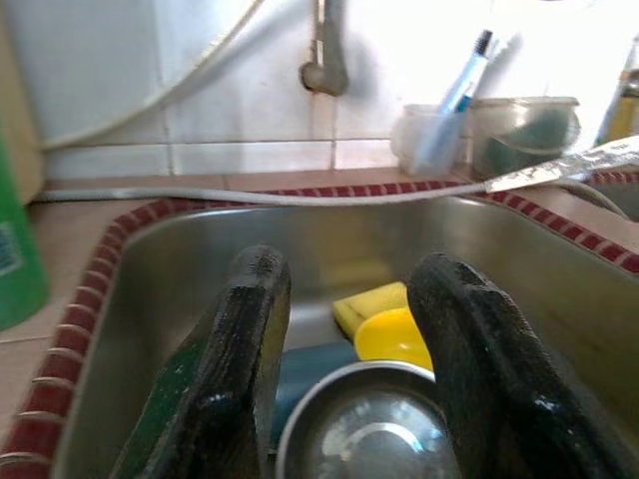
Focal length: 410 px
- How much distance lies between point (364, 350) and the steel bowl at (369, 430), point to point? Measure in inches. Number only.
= 3.1
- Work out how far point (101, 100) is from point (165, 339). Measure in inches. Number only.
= 9.7
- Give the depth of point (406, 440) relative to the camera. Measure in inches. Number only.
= 11.5
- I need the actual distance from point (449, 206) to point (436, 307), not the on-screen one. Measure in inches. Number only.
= 15.6
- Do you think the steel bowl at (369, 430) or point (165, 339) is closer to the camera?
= steel bowl at (369, 430)
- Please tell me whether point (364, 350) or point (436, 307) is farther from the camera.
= point (364, 350)
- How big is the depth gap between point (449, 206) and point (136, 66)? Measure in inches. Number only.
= 2.6
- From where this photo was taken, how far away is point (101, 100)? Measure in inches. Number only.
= 15.7
